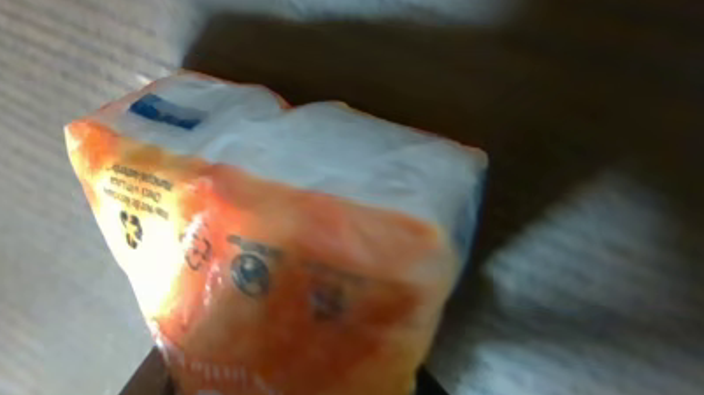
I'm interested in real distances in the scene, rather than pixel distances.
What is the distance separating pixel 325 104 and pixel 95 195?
0.116ft

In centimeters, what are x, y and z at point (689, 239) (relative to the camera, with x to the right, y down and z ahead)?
(4.0, 0.5, 7.6)

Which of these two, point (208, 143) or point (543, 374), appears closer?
point (208, 143)

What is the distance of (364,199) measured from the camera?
0.07 m

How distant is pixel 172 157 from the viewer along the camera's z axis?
7.1 cm

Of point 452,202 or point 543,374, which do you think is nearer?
point 452,202

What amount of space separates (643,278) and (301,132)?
0.05 metres

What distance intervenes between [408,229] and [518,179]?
23mm

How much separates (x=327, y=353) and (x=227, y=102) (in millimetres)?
38

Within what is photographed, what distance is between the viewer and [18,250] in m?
0.13

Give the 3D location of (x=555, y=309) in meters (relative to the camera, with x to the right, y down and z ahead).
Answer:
(0.028, 0.016, 0.087)

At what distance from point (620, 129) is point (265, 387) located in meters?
0.05

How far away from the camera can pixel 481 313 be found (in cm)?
9.2

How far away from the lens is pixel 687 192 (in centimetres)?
7.3

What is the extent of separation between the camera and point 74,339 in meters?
0.14

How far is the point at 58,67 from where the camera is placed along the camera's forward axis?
0.10m

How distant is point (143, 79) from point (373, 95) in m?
0.04

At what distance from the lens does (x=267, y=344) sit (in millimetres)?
67

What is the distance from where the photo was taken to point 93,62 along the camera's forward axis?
0.09 meters

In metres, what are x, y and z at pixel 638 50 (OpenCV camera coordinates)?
(0.031, -0.016, 0.067)

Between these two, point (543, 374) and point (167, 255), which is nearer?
point (167, 255)
